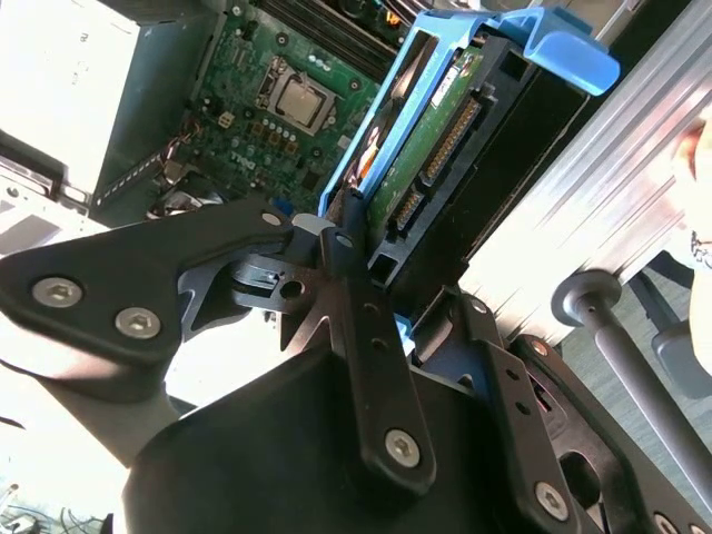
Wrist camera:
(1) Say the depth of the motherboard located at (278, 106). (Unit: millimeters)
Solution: 410
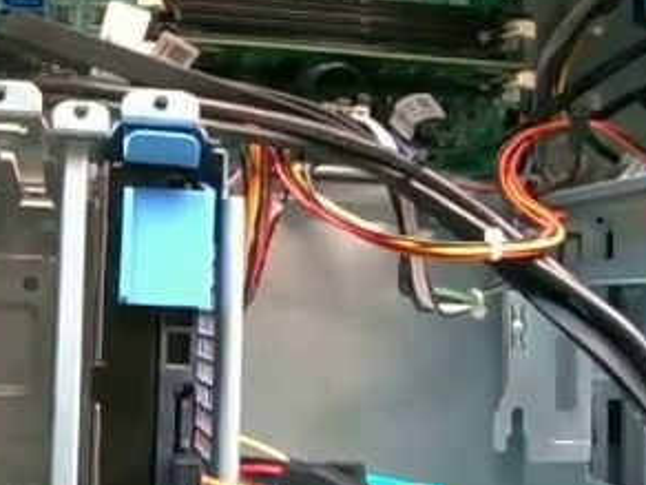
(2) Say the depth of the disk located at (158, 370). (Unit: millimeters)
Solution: 195
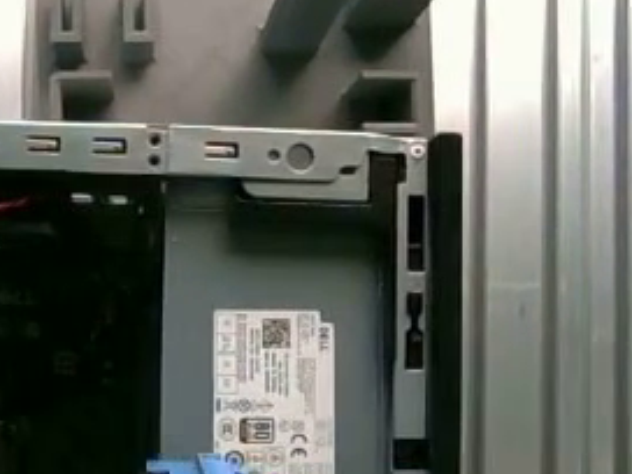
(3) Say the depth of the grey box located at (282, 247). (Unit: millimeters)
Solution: 327
